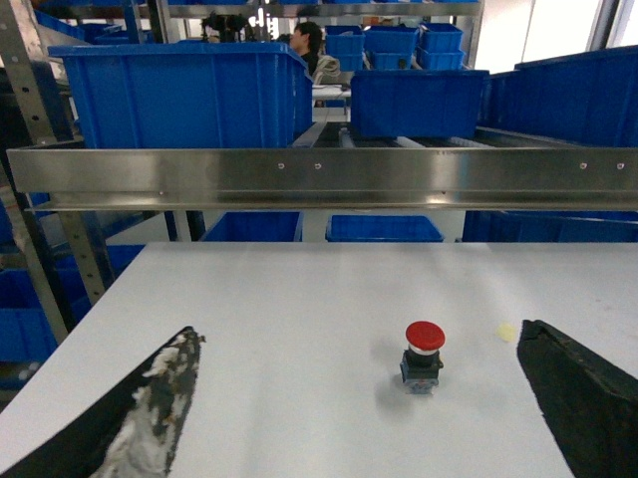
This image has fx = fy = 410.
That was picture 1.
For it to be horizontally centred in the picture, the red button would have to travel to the left.
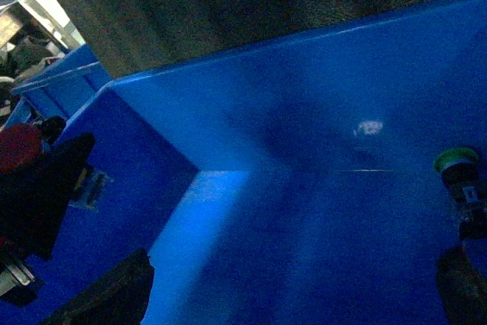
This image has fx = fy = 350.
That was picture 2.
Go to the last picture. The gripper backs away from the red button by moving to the right.
